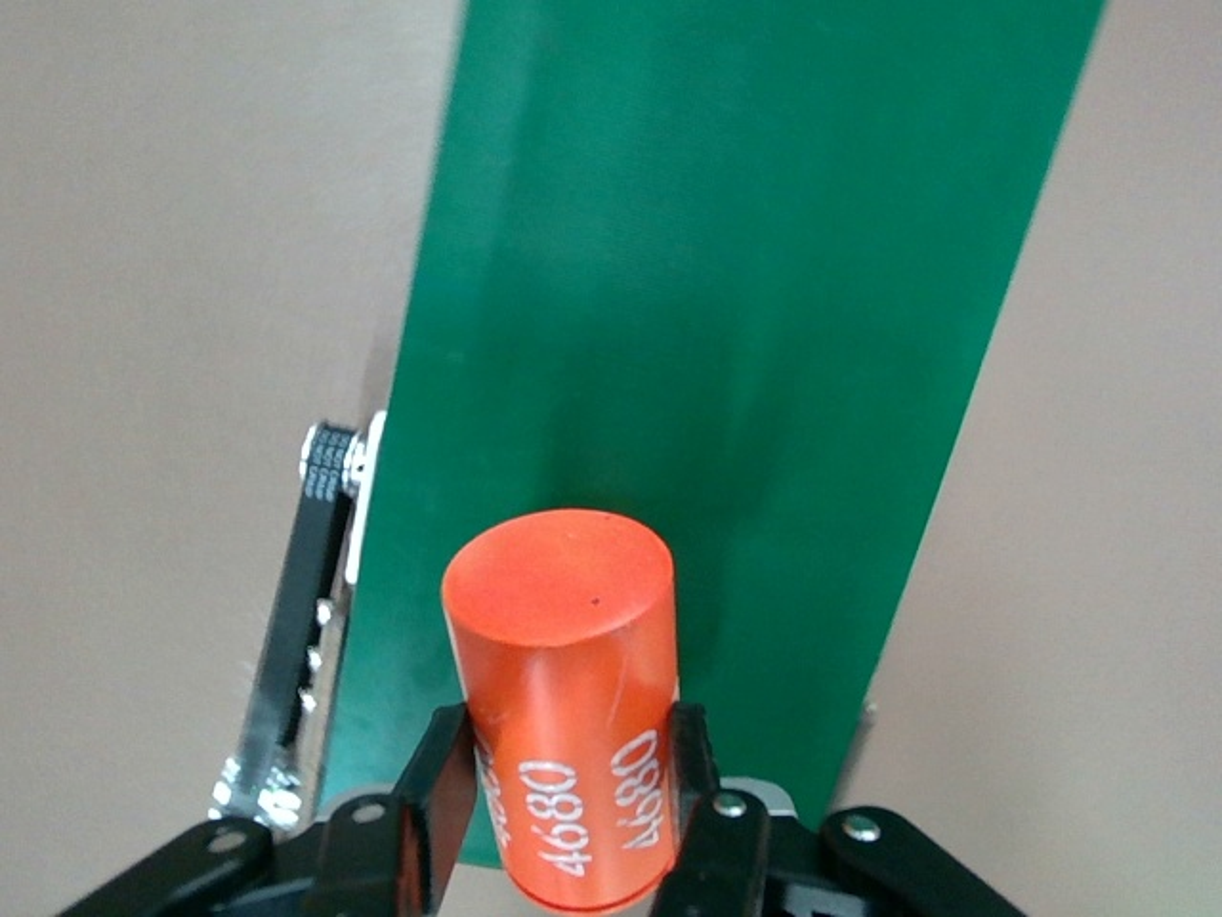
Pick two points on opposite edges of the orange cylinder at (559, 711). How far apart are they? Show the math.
Actual size: about 3.9 cm
Opposite edges: (473, 715), (669, 707)
Size in the image = sqrt((669 - 473)^2 + (715 - 707)^2) = 196 px
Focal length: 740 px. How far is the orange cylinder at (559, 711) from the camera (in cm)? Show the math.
Distance = focal length * actual size / size in the image = 740 * 3.9 / 196 = 14.7 cm
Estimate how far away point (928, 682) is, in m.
0.297
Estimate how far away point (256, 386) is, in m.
0.253
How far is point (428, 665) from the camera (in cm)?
20.4
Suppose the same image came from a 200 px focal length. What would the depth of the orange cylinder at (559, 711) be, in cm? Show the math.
Distance = focal length * actual size / size in the image = 200 * 3.9 / 196 = 4.0 cm
